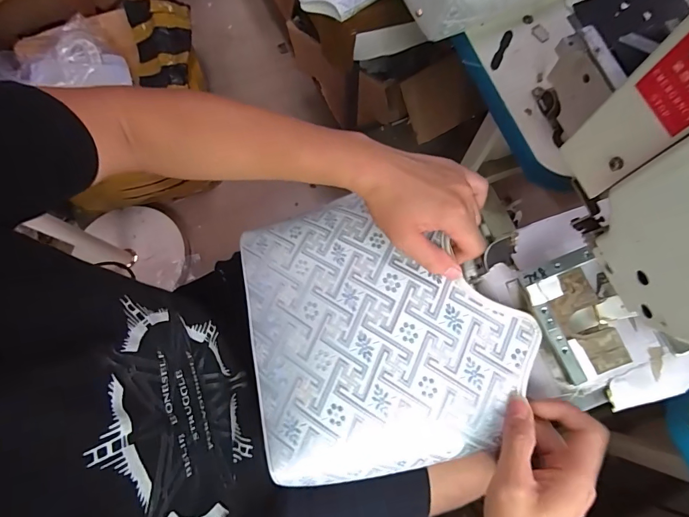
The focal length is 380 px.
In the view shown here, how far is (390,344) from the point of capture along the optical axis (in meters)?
0.350

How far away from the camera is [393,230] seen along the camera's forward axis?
13.13 inches

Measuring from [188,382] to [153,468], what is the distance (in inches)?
3.44

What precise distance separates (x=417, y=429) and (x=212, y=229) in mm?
1061

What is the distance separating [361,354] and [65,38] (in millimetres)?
1411

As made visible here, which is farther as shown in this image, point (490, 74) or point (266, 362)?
point (490, 74)

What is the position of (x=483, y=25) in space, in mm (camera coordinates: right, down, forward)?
(209, -352, 581)

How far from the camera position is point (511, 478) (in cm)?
29.0

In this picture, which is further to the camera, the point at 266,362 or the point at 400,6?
the point at 400,6

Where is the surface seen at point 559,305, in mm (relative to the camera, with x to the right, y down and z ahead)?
(188, 41, 337)

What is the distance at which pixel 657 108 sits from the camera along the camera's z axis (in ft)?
0.637

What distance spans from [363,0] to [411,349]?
65.5cm

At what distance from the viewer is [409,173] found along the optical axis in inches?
13.27

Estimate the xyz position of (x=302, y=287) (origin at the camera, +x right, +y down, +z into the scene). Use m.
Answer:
(-0.043, 0.030, 0.395)

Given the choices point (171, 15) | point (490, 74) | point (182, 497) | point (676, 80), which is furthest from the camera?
point (171, 15)

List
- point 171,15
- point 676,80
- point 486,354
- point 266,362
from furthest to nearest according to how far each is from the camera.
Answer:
point 171,15 → point 266,362 → point 486,354 → point 676,80

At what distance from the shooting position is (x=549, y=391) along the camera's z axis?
13.13 inches

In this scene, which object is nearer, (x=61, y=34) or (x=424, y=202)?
(x=424, y=202)

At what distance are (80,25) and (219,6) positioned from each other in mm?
540

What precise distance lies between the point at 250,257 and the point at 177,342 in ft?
0.425

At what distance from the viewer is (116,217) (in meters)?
1.190

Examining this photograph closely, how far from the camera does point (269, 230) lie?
446mm

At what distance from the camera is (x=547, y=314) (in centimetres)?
33.1
